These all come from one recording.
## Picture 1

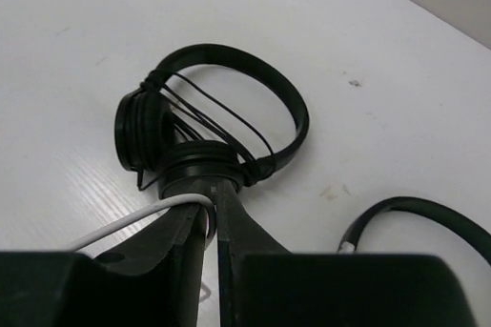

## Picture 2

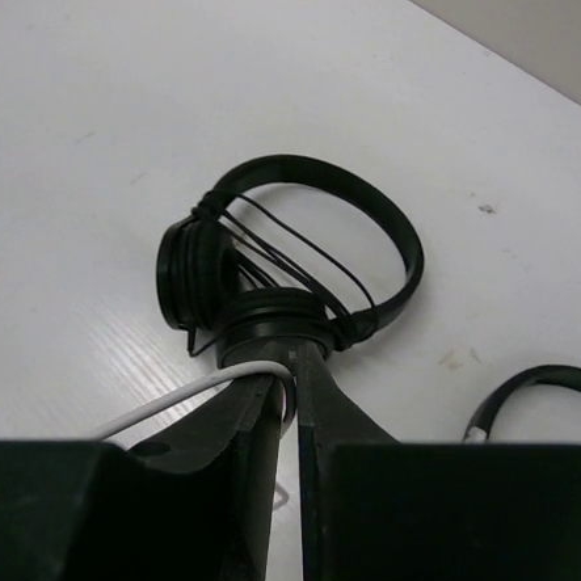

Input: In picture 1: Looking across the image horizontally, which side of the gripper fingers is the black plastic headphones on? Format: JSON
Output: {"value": "left"}
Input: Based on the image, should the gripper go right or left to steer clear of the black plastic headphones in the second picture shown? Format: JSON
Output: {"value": "right"}
